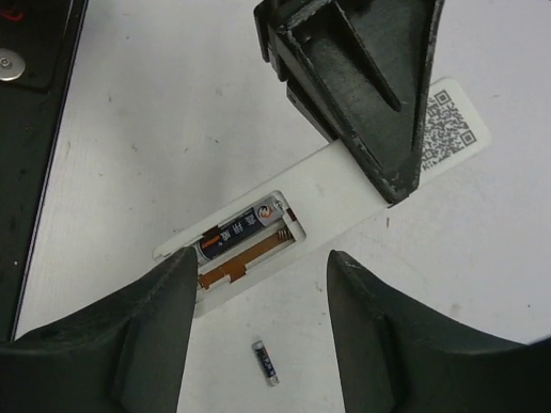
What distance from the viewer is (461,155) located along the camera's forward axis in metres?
0.186

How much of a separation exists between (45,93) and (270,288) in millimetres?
276

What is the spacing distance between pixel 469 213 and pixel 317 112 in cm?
38.3

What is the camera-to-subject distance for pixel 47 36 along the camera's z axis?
1.238 ft

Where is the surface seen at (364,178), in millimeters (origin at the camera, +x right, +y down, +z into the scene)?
(39, -12, 183)

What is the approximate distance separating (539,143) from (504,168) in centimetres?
8.2

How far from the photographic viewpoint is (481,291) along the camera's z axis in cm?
50.1

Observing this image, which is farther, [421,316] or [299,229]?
[299,229]

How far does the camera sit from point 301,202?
178mm

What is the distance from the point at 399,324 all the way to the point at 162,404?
63mm

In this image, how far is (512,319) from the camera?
510 mm

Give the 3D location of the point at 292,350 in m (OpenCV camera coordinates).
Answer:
(0.016, 0.141, 0.409)

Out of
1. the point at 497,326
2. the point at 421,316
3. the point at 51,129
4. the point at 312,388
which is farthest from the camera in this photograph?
the point at 497,326

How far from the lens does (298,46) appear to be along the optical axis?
0.166m

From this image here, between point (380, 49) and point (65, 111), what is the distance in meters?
0.313

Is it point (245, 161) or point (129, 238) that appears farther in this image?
point (245, 161)

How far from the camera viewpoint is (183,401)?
367mm

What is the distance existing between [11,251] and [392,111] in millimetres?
325

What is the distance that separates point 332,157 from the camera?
0.601 ft

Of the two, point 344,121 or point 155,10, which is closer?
point 344,121

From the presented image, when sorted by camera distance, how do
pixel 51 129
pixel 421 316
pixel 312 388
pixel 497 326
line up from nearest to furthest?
1. pixel 421 316
2. pixel 51 129
3. pixel 312 388
4. pixel 497 326

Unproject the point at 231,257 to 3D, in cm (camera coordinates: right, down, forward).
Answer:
(-1.9, 2.2, 17.7)

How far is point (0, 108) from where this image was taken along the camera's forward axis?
0.358 meters
